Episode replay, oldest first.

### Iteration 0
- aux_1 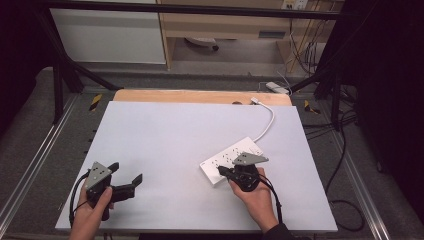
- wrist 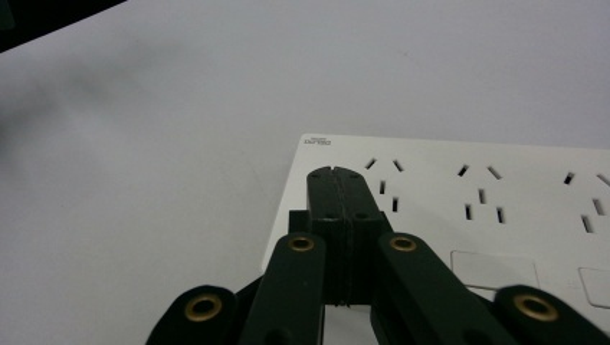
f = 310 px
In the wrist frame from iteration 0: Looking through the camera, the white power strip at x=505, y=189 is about 0.14m away.

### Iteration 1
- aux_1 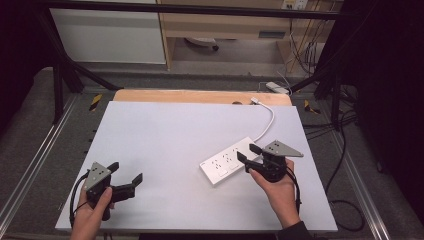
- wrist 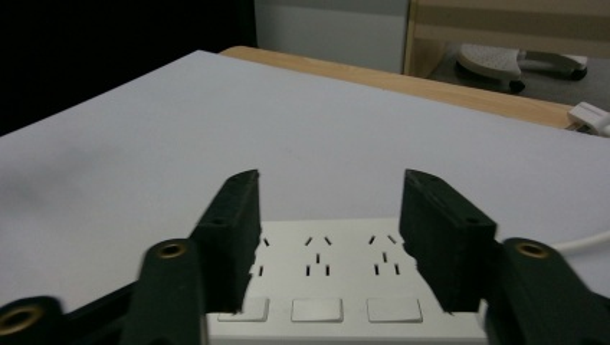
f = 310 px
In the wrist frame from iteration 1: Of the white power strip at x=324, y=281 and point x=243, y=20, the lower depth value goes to the white power strip at x=324, y=281.
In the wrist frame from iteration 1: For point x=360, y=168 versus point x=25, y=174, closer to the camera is point x=360, y=168.
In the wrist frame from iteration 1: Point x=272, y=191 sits 0.30m from the camera.
